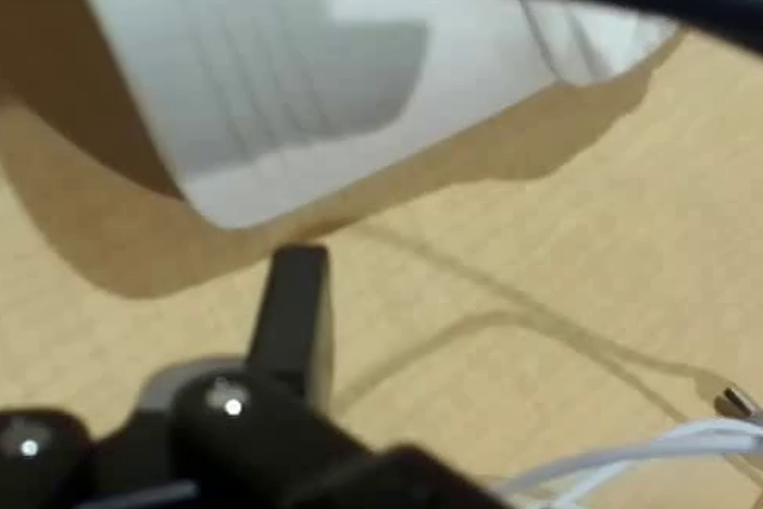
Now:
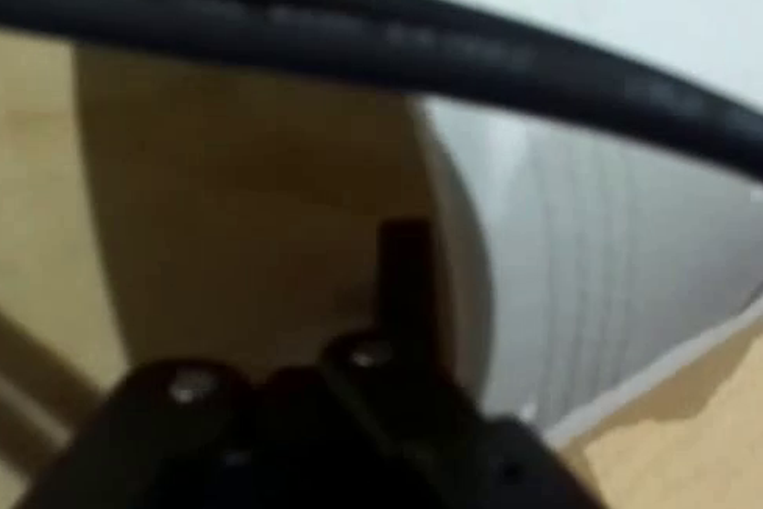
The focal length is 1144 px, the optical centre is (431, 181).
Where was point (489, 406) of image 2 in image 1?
on the gripper
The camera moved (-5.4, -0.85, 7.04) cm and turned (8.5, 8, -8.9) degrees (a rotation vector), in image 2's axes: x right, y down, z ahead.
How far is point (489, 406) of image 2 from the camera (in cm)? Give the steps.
Match in image 1: it moves with the camera, so can't triangulate
Estimated depth: about 11.9 cm
